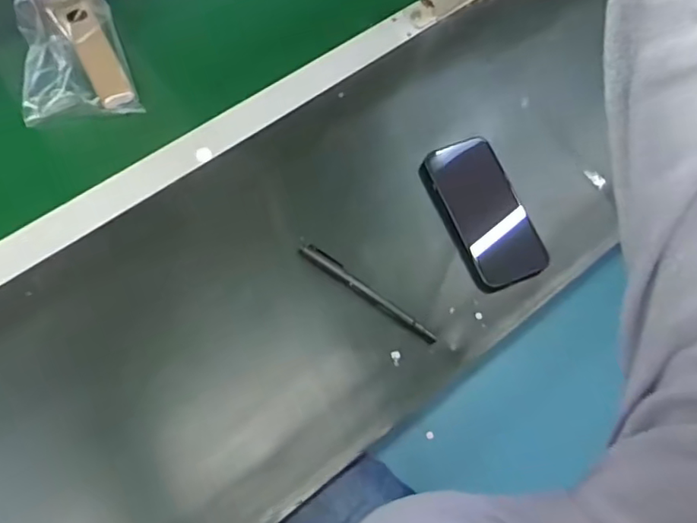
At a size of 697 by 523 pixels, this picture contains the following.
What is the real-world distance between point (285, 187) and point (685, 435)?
0.423m

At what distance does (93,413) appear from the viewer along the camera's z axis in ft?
1.952

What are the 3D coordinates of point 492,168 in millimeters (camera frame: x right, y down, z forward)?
(142, -92, 587)

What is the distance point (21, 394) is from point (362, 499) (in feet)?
1.158

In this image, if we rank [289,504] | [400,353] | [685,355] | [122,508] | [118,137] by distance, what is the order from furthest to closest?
[118,137]
[122,508]
[400,353]
[289,504]
[685,355]

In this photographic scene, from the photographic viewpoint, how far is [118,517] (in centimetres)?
60.0

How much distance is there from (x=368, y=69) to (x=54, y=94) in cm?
31.4

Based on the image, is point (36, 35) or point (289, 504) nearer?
point (289, 504)

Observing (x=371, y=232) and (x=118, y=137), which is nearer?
(x=371, y=232)

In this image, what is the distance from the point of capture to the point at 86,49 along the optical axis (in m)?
0.570

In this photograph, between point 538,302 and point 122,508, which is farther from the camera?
point 122,508

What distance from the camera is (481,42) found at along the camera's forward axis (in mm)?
625

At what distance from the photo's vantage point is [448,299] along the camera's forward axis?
0.557 meters

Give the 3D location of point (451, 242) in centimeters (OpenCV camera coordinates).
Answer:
(9.9, -1.9, 57.4)

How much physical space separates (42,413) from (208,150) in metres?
0.311

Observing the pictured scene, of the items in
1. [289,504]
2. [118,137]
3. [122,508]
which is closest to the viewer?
[289,504]

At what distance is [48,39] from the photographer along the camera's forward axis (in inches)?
21.82

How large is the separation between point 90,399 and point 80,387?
0.65 inches

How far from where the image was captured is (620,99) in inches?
8.67

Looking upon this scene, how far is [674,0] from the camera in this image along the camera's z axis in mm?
185

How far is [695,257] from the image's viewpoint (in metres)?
0.191

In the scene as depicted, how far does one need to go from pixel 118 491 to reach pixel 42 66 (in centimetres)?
43.2

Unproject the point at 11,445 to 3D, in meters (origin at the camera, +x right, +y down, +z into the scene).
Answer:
(-0.332, 0.181, 0.568)
